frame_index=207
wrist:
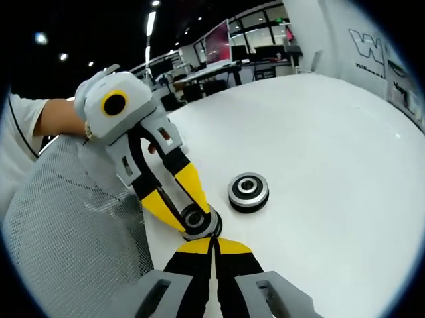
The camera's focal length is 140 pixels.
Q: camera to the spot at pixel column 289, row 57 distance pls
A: It's roughly 55.6 inches from the lens.
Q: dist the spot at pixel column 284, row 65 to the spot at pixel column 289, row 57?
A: Around 7.3 inches.
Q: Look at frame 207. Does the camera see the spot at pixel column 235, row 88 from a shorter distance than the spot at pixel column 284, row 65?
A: Yes
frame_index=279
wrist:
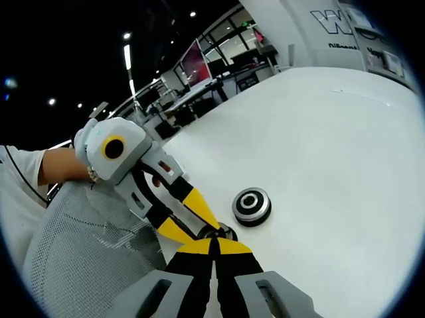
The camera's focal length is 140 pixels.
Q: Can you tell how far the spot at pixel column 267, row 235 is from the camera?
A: The spot at pixel column 267, row 235 sits about 4.9 inches away.
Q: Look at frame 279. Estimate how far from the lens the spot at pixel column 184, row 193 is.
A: Roughly 5.5 inches from the viewpoint.
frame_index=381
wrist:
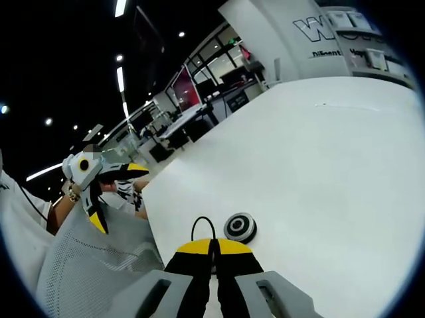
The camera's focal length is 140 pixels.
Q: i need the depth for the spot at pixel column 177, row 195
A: The spot at pixel column 177, row 195 sits about 13.4 inches away.
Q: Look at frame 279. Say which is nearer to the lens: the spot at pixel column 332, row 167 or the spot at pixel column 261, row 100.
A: Looks like the spot at pixel column 332, row 167.
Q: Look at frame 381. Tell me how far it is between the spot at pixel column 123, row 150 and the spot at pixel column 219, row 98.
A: My estimate is 150.1 inches.
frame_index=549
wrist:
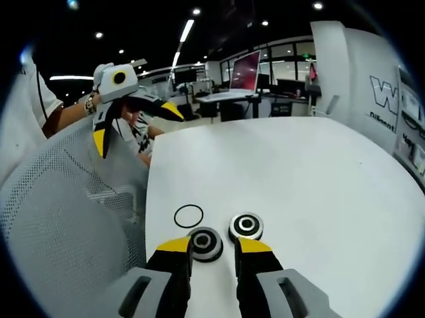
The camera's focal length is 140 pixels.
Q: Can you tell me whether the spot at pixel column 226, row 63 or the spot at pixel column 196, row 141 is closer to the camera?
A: The spot at pixel column 196, row 141, I think.
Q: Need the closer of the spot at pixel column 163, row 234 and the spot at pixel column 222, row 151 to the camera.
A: The spot at pixel column 163, row 234.
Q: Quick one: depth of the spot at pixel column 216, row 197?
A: Maybe 8.7 inches.
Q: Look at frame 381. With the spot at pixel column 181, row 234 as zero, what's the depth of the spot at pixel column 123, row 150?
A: The spot at pixel column 123, row 150 is 147.9 inches farther back.
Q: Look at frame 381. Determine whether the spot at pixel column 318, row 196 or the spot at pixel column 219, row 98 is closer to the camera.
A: The spot at pixel column 318, row 196 is closest.
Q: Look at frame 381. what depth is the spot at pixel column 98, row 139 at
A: 141.6 inches from the camera.
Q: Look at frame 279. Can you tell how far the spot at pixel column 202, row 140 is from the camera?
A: I'd estimate 14.7 inches.
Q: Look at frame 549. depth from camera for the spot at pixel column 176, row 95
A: It's about 124.1 inches away.
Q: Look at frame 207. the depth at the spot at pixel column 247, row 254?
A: I'd estimate 3.0 inches.
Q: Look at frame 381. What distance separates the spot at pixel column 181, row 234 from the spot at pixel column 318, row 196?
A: It comes to 8.9 inches.
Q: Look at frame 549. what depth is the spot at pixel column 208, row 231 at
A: The spot at pixel column 208, row 231 sits about 5.9 inches away.
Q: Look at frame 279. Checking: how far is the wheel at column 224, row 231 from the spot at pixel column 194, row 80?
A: Around 31.4 inches.
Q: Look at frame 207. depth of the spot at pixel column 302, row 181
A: I'd say 5.5 inches.
